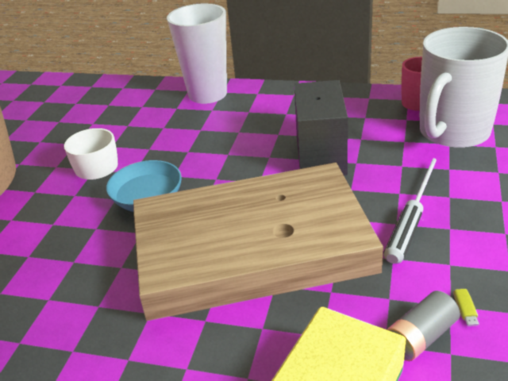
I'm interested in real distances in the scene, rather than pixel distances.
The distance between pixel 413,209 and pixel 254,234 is 139 millimetres.
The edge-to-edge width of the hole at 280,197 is 9 millimetres.
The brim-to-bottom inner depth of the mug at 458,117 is 87 millimetres.
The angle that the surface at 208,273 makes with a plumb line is 90 degrees.
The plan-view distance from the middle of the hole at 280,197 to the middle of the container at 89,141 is 221 millimetres.
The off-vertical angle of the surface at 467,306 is 89 degrees.
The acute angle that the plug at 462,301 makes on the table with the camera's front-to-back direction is 3 degrees.
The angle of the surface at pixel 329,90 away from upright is 90 degrees.
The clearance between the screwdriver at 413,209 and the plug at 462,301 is 46 millimetres.
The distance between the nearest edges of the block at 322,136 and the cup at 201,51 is 123 millimetres.
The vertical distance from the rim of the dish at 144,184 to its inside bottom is 12 millimetres.
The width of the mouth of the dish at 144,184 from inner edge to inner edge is 69 millimetres.
